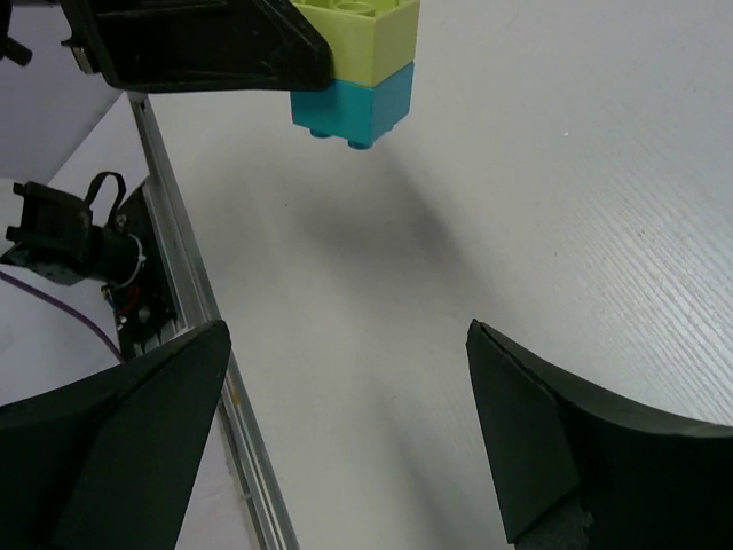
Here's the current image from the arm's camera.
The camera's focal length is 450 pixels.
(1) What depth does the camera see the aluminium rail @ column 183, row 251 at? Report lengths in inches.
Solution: 20.7 in
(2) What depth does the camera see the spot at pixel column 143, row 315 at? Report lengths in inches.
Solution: 20.4 in
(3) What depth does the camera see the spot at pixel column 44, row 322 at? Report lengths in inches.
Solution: 25.5 in
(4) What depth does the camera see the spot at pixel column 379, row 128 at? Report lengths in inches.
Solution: 5.8 in
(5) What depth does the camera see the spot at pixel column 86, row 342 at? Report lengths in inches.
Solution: 22.8 in
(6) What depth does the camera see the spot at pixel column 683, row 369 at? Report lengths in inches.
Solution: 10.2 in
